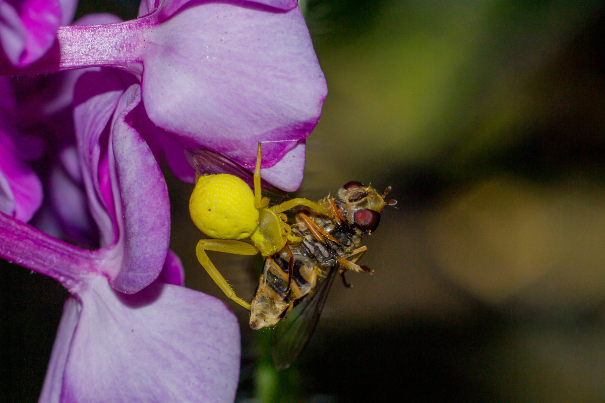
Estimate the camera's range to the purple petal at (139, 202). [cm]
approximately 3.6 cm
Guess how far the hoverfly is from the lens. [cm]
approximately 4.4 cm
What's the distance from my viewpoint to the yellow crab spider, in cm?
approximately 3.9 cm
